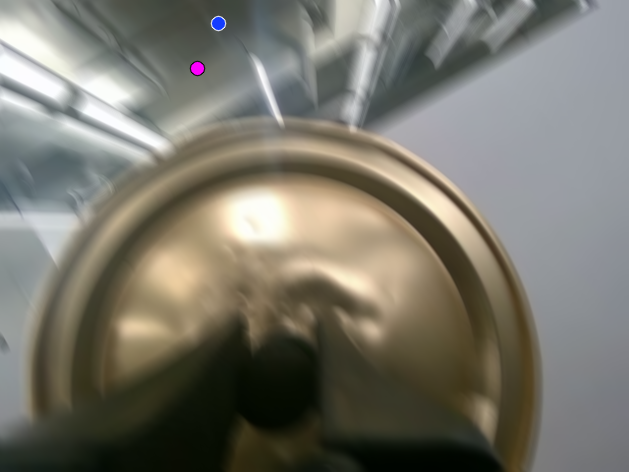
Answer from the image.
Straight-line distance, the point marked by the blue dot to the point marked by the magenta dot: 39 cm.
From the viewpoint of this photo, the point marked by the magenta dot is 256 cm away.
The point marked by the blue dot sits 227 cm from the camera.
